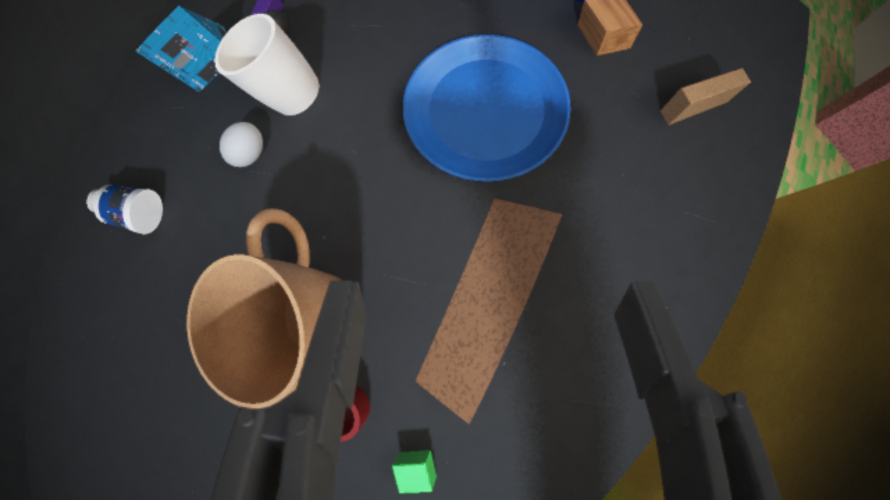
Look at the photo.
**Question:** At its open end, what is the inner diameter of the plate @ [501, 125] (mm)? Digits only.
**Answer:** 134

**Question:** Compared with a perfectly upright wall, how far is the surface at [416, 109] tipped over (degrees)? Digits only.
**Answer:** 58

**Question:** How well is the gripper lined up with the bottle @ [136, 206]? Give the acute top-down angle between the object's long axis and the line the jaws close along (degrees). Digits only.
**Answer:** 10

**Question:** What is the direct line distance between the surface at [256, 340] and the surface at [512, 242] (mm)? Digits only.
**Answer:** 211

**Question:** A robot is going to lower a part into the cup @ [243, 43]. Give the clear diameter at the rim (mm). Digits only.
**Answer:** 53

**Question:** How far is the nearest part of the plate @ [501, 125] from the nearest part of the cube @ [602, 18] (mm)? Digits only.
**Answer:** 50

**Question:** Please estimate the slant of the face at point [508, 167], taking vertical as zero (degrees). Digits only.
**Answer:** 58

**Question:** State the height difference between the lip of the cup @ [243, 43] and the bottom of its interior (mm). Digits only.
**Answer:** 90

